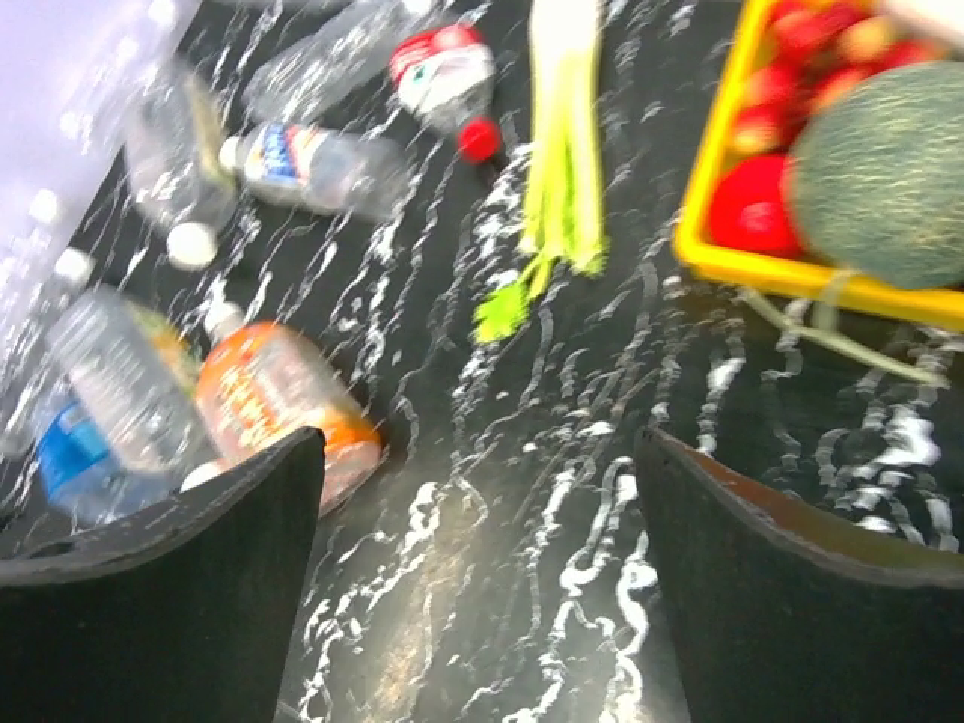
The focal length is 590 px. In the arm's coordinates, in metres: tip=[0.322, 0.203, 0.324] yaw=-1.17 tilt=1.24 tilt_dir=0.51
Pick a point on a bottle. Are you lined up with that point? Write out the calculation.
Bottle: at (265, 384)
Spot straight below the gripper: (610, 535)
Error right in the picture ≈ -0.245 m
Error up in the picture ≈ 0.111 m
Picture right, in the arm's axes = (cos(yaw), sin(yaw)) = (cos(-1.17), sin(-1.17)) = (0.390, -0.921)
Picture up, in the arm's axes = (-sin(yaw), cos(yaw)) = (0.921, 0.390)
Move = error right × picture right + error up × picture up = -0.245 × (0.390, -0.921) + 0.111 × (0.921, 0.390) = (0.007, 0.269) m
New position = tip + move = (0.322, 0.203) + (0.007, 0.269) = (0.329, 0.472) m
Distance to move = √(0.007² + 0.269²) = 0.269 m
Lined up (within 0.02 m)? 0.269 ≥ 0.02, so no
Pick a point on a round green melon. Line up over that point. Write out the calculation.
Round green melon: at (875, 184)
Spot straight below the gripper: (610, 535)
Error right in the picture ≈ 0.159 m
Error up in the picture ≈ 0.152 m
Picture right, in the arm's axes = (cos(yaw), sin(yaw)) = (cos(-1.17), sin(-1.17)) = (0.390, -0.921)
Picture up, in the arm's axes = (-sin(yaw), cos(yaw)) = (0.921, 0.390)
Move = error right × picture right + error up × picture up = 0.159 × (0.390, -0.921) + 0.152 × (0.921, 0.390) = (0.202, -0.087) m
New position = tip + move = (0.322, 0.203) + (0.202, -0.087) = (0.524, 0.116) m
Distance to move = √(0.202² + (-0.087)²) = 0.220 m
Lined up before the move (within 0.02 m)? 0.220 ≥ 0.02, so no
